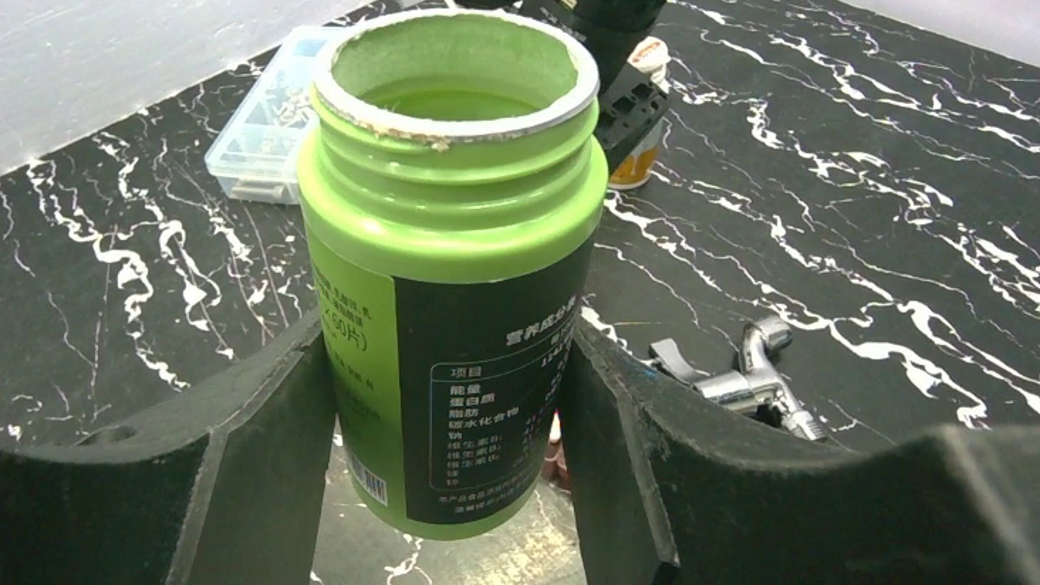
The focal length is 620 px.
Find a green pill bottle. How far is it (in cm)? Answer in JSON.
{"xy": [452, 165], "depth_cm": 7.7}
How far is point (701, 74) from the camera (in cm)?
57.0
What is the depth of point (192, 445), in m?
0.069
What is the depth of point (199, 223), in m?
0.489
